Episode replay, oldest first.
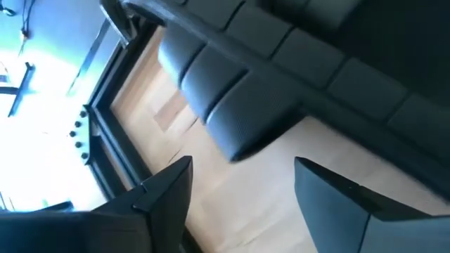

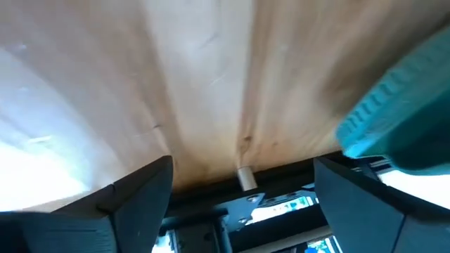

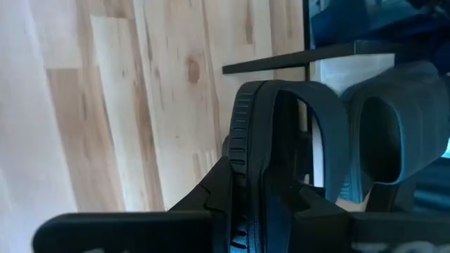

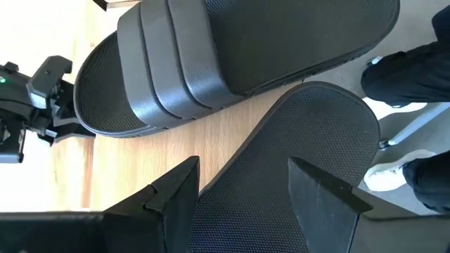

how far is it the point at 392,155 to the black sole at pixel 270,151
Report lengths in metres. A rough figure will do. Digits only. 1.10
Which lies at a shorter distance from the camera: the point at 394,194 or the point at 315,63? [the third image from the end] point at 394,194
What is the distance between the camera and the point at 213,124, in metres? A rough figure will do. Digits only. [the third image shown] 0.32
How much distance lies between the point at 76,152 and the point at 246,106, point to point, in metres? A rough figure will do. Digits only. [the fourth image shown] 0.30
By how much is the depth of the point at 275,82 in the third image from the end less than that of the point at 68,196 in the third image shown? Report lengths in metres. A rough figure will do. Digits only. 0.11
